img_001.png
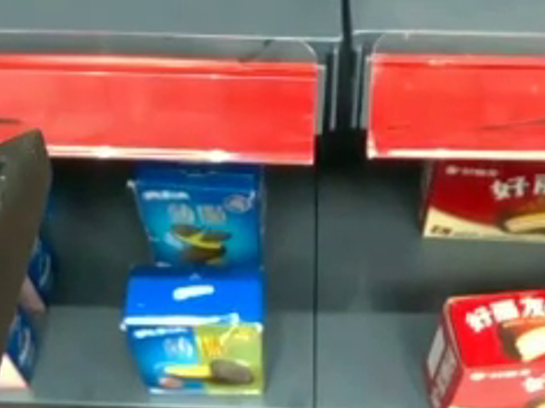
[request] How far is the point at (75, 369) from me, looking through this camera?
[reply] 61.9 cm.
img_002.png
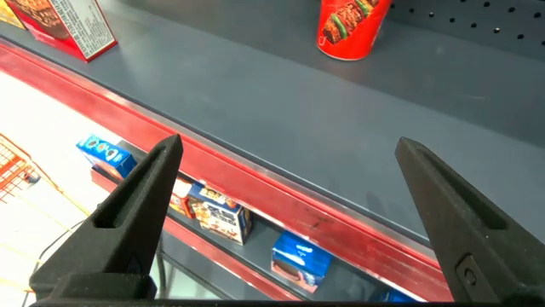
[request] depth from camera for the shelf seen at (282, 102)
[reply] 30.4 cm.
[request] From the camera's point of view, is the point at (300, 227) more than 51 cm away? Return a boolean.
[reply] False
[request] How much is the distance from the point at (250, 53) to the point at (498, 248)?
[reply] 32.5 cm.
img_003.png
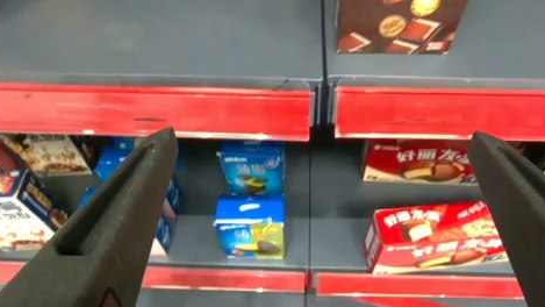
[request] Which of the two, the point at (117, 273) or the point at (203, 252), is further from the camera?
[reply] The point at (203, 252).
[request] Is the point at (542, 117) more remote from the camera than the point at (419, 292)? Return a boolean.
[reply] False
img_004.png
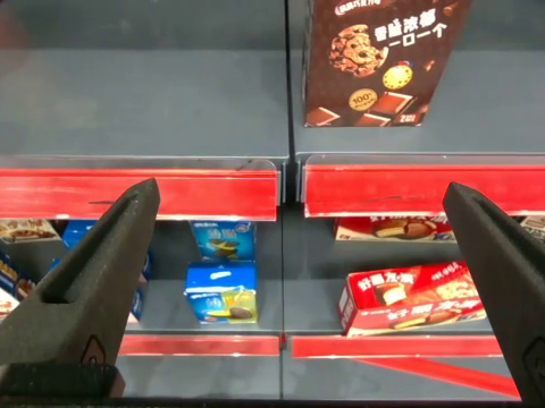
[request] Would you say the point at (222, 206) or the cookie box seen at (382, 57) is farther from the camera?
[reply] The point at (222, 206).
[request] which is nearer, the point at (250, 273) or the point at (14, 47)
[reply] The point at (14, 47).
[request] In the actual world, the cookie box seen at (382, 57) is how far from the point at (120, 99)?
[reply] 21.0 cm.
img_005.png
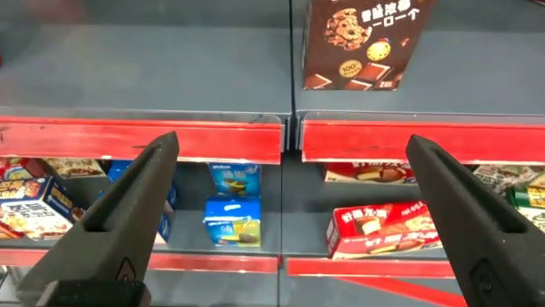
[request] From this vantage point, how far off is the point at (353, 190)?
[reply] 66.1 cm.
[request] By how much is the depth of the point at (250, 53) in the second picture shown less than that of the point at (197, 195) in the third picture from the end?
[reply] 33.1 cm.
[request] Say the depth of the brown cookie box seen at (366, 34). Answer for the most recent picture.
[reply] 23.9 cm.
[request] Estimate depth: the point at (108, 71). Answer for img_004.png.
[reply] 33.1 cm.
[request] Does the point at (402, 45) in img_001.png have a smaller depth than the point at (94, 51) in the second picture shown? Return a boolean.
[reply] True
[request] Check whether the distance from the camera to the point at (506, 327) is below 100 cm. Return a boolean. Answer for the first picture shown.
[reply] True
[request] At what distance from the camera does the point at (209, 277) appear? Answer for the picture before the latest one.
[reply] 51.1 cm.
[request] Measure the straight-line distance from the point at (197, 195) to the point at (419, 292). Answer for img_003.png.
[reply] 40.7 cm.
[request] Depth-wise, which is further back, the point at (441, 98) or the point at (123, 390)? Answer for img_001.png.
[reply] The point at (123, 390).
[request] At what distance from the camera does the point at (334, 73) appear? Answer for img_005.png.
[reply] 27.0 cm.
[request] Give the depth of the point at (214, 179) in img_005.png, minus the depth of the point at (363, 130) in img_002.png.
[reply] 31.8 cm.
